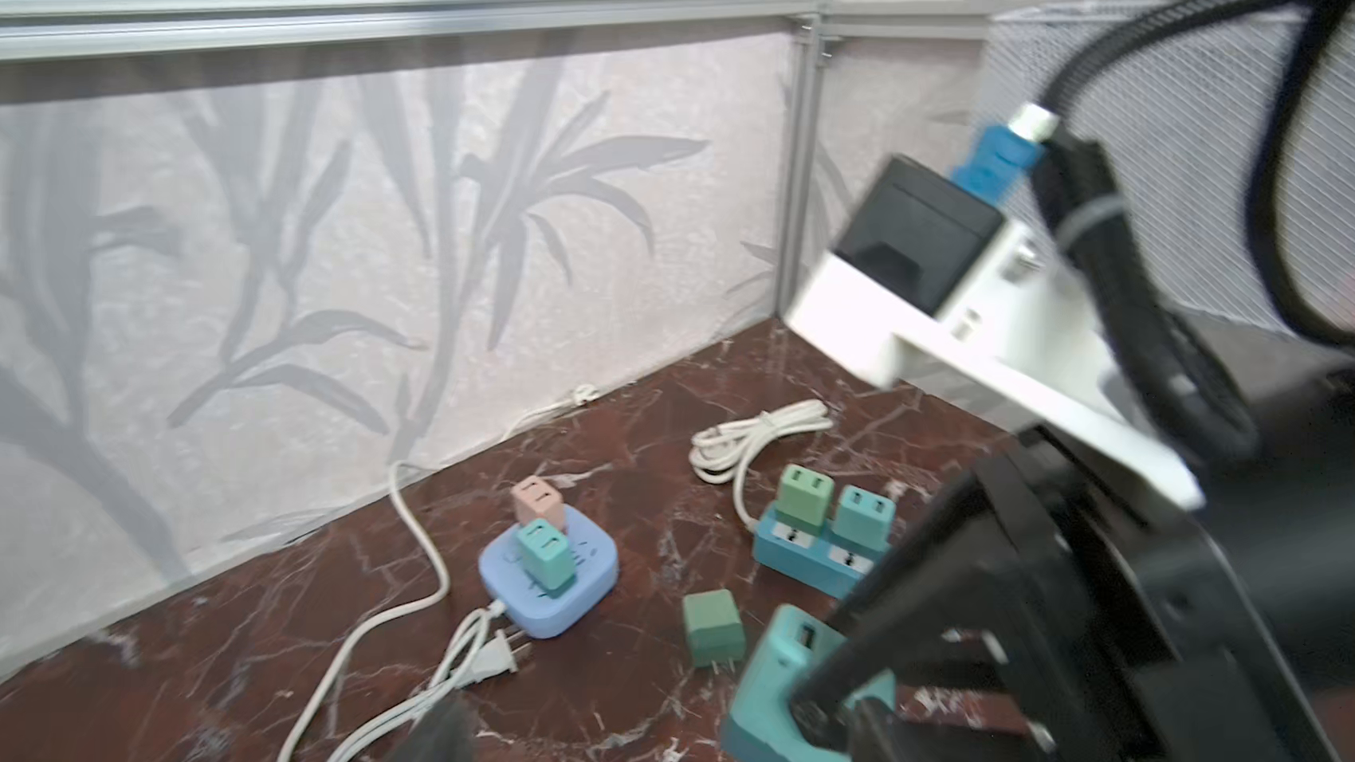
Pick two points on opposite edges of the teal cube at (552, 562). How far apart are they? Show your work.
Actual span ≈ 5.5 cm
Edge pixels: (524, 527), (570, 584)
Apparent span = sqrt((570 - 524)^2 + (584 - 527)^2) = 73 px
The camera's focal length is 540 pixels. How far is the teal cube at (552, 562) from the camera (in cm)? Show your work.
Depth = focal length * actual span / apparent span = 540 * 5.5 / 73 = 40.7 cm
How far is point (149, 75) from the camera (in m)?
0.36
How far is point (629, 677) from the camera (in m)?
0.41
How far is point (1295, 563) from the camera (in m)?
0.10
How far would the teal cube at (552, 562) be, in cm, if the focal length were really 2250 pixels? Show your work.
Depth = focal length * actual span / apparent span = 2250 * 5.5 / 73 = 169.5 cm
